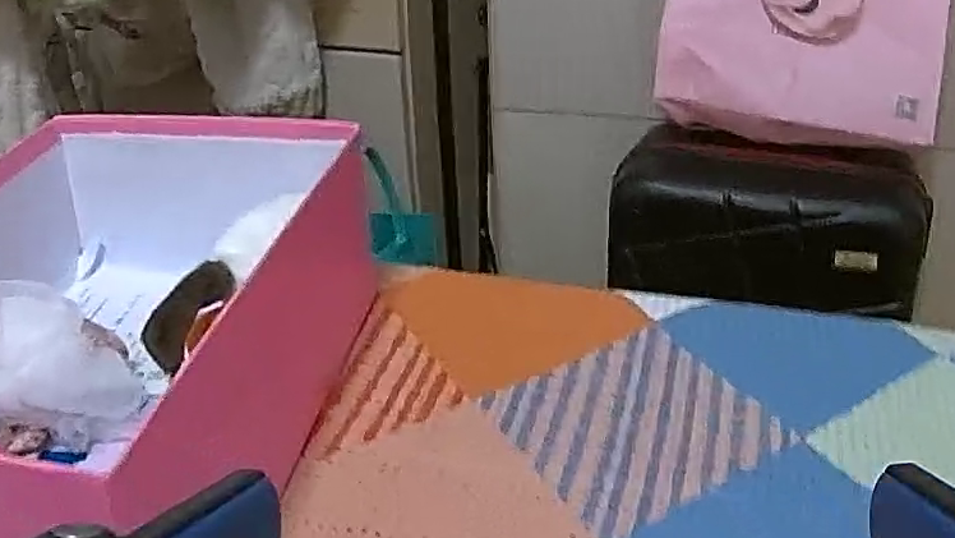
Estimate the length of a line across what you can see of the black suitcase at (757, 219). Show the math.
Physical span ≈ 34.9 cm
Opposite edges: (610, 202), (927, 239)
Span in the image = sqrt((927 - 610)^2 + (239 - 202)^2) = 319 px
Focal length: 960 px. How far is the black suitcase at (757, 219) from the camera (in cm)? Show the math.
Distance = focal length * physical span / span in the image = 960 * 34.9 / 319 = 105.0 cm
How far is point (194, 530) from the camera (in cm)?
10.1
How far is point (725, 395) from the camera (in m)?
0.478
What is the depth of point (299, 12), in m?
1.324
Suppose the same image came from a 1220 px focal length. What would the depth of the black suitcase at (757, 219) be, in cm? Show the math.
Distance = focal length * physical span / span in the image = 1220 * 34.9 / 319 = 133.5 cm
